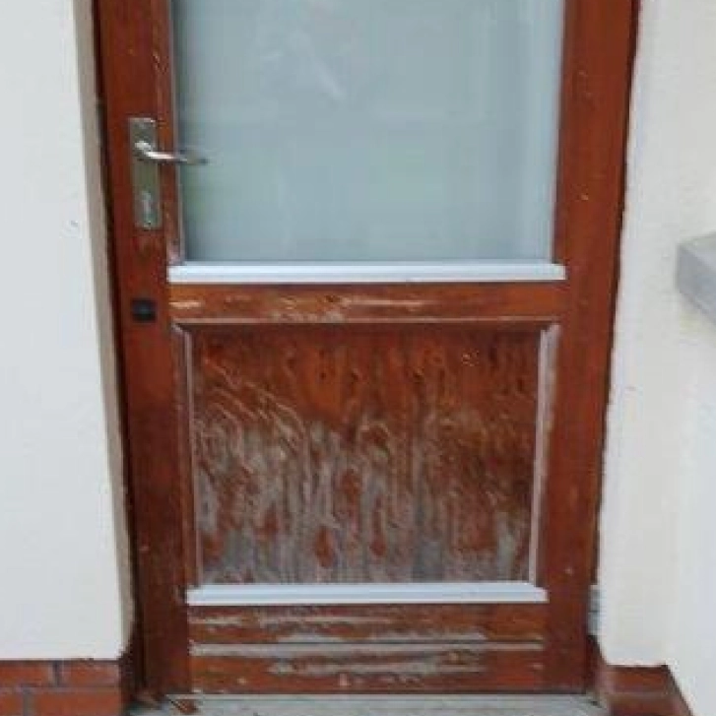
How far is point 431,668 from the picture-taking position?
7.31 ft

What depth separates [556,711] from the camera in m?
2.21

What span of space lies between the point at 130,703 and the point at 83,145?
45.6 inches

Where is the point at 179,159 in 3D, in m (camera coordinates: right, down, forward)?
(-0.33, -0.37, 1.91)

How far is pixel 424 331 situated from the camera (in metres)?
2.01

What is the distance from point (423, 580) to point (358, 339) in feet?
1.79

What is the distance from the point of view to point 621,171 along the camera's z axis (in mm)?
1906

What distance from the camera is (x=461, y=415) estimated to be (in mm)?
2076

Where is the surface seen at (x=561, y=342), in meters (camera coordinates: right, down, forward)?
(0.39, -0.03, 2.01)

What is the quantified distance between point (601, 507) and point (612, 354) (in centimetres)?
33

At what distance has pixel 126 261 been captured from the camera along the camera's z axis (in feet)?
6.43

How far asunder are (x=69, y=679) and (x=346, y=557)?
60cm

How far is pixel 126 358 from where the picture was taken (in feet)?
6.63

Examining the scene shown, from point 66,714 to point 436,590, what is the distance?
79 cm

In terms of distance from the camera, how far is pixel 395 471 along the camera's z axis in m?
2.12

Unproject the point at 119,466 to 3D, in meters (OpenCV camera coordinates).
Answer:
(-0.47, 0.21, 2.06)

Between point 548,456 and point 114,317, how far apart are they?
2.92ft

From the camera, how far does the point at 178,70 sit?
1.89m
